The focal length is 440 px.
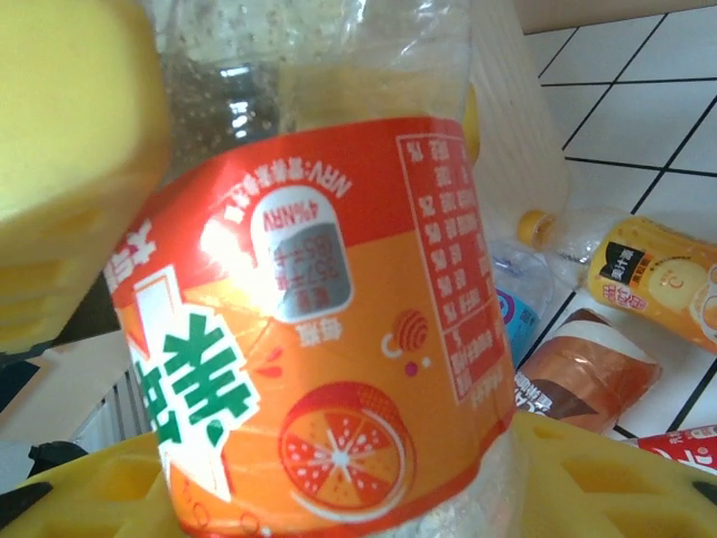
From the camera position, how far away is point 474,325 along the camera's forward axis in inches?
2.69

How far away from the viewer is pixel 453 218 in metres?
0.068

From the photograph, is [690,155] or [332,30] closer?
[332,30]

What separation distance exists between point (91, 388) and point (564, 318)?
74.4 centimetres

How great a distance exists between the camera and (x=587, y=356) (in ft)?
0.800

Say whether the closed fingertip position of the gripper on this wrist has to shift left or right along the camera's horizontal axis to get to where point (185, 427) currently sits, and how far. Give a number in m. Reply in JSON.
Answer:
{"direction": "left", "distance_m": 0.025}

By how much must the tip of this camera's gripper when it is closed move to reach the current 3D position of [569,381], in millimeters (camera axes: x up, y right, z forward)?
(-25, 115, 151)

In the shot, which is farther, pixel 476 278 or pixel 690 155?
pixel 690 155

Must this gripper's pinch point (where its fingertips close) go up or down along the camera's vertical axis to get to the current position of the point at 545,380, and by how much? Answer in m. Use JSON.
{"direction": "down", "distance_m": 0.027}

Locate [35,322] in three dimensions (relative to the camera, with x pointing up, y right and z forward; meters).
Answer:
(-0.007, -0.048, 0.065)

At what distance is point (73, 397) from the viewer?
0.726 meters

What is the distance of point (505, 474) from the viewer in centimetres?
6.6

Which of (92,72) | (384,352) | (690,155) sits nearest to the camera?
(92,72)

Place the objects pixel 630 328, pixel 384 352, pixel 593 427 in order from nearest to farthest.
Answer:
pixel 384 352 → pixel 593 427 → pixel 630 328

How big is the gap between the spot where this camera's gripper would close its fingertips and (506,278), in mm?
240

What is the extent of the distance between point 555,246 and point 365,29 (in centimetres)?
28.9

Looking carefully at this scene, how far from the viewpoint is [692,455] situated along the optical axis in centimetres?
19.2

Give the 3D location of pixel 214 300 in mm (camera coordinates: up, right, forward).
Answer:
(-3, -18, 56)

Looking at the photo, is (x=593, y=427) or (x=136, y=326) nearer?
(x=136, y=326)

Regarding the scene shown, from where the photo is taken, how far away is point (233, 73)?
0.063 m

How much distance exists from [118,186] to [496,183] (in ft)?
1.037

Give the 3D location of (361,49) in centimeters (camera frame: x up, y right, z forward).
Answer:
(3.5, 0.0, 6.9)

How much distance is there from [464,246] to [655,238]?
0.248m

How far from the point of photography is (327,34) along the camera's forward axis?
0.222ft

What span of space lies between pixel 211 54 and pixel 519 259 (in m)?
0.299

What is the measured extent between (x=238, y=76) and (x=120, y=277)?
3.3cm

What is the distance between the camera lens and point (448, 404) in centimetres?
6.3
